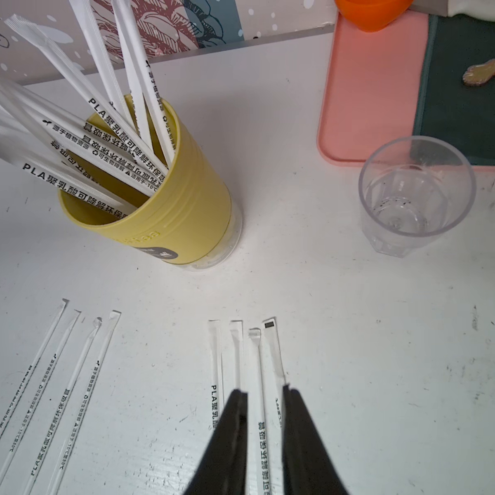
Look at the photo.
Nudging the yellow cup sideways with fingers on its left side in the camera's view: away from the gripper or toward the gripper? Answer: Toward the gripper
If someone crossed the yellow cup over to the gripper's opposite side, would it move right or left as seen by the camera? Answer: Right
